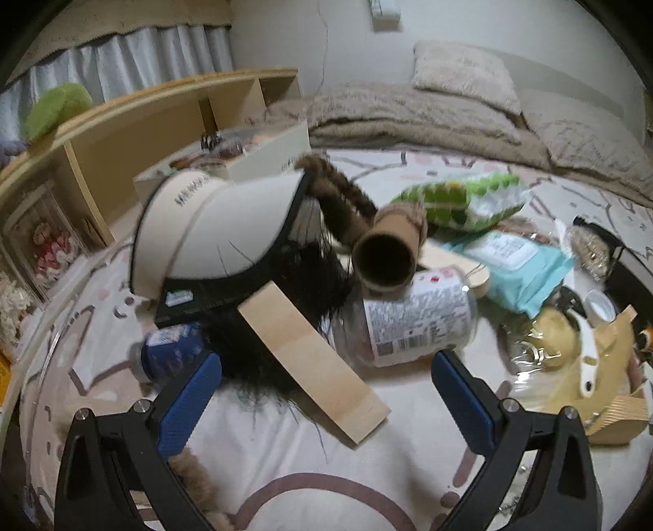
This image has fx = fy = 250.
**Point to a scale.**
not in this picture

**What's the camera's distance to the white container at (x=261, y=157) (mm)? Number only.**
354

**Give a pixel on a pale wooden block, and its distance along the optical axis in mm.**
(x=312, y=362), 155 mm

